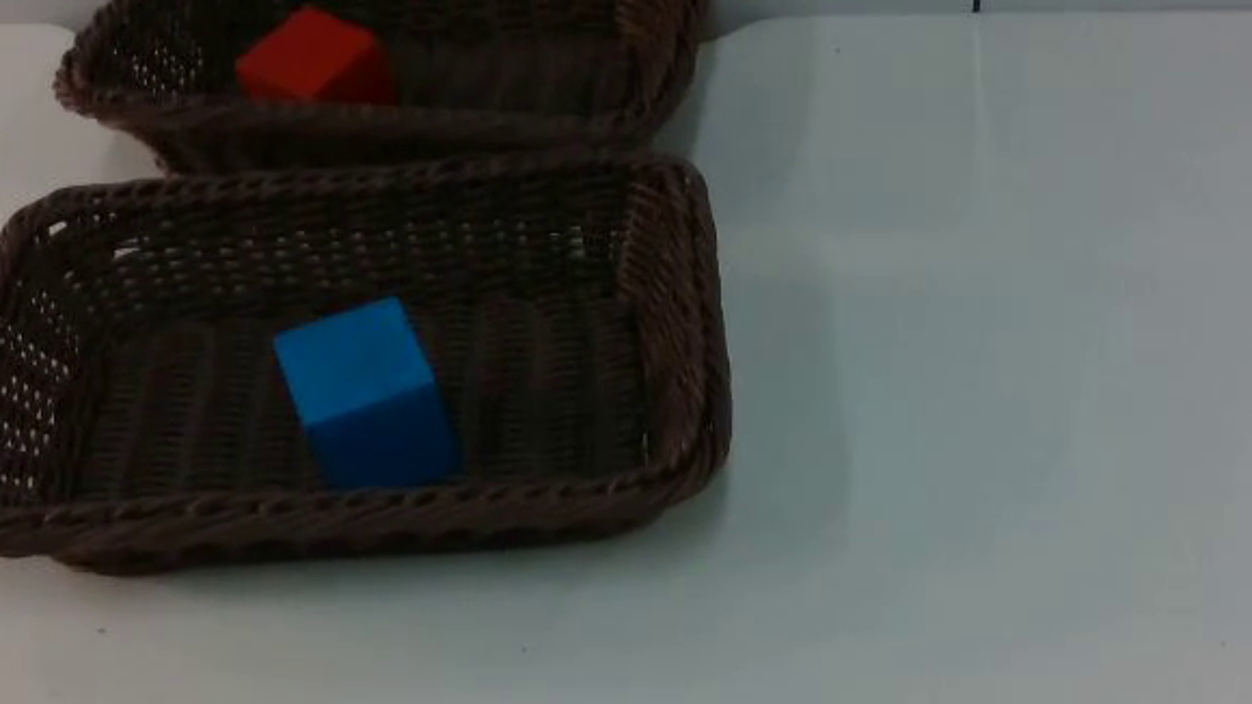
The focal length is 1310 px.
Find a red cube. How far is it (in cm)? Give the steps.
Location: (316, 57)
Edge pixels: (247, 52), (385, 58)
Size in the image = √((385 - 247)² + (58 - 52)²) = 138 px
Actual size ≈ 6.3 cm
Distance = focal length · actual size / size in the image = 1310 · 6.3 / 138 = 59.8 cm
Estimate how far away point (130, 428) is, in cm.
53.7
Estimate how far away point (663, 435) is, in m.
0.49
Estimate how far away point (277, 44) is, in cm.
61.5
